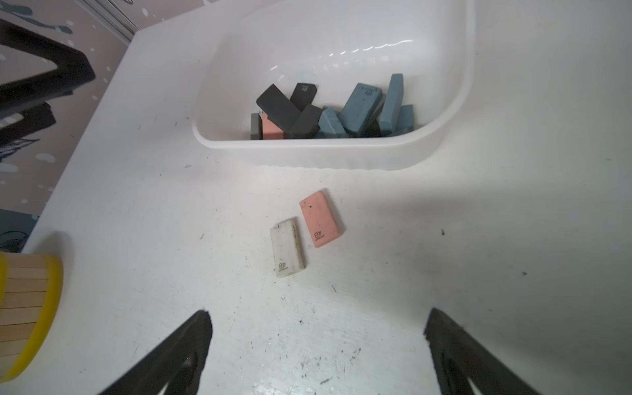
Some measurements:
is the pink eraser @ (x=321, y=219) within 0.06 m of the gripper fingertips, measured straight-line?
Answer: No
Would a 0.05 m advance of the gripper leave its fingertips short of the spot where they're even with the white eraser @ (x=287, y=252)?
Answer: Yes
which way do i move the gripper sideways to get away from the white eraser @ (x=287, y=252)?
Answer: Right
